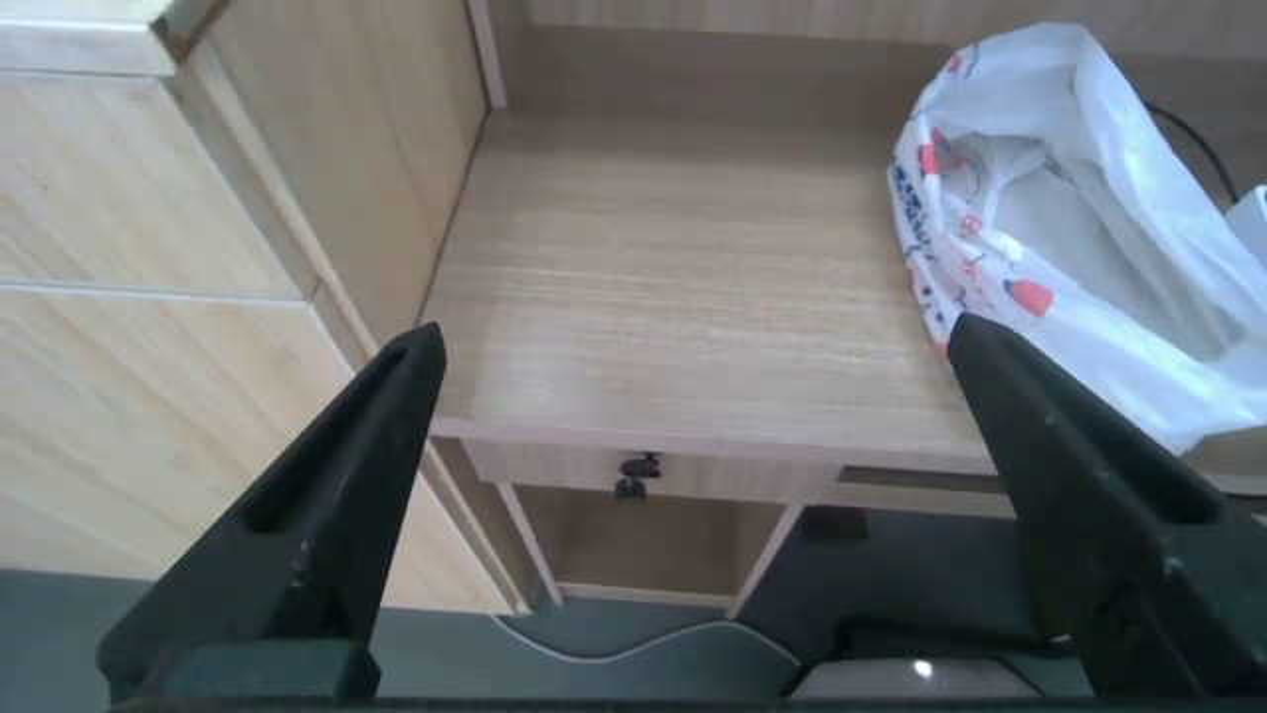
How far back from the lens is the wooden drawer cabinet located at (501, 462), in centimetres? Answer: 51.2 cm.
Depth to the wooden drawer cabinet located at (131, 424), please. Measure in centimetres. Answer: 47.3 cm.
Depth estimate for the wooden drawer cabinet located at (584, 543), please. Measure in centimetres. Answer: 96.1 cm.
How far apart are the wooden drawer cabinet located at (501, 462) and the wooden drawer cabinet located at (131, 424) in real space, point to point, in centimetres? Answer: 27.0 cm.
